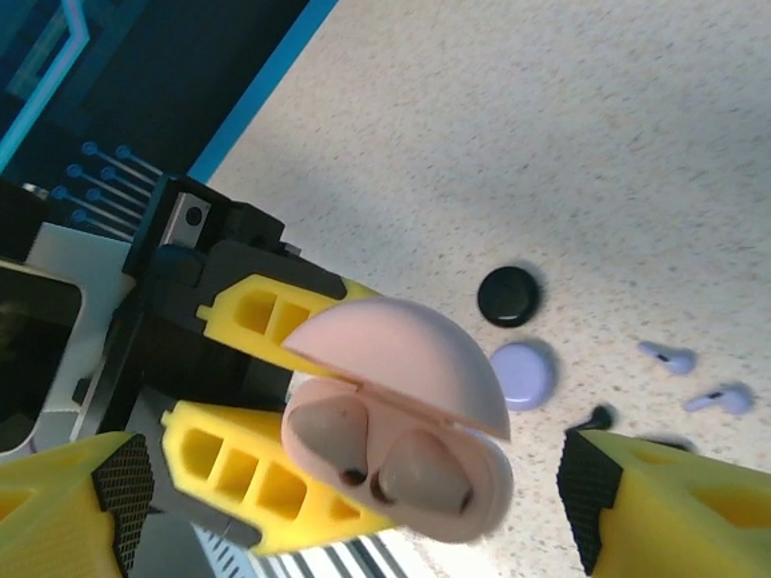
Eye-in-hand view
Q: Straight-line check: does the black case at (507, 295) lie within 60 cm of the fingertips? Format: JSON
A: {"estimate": true}
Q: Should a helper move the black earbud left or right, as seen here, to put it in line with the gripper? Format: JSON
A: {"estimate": "left"}
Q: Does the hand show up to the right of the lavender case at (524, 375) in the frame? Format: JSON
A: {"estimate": false}
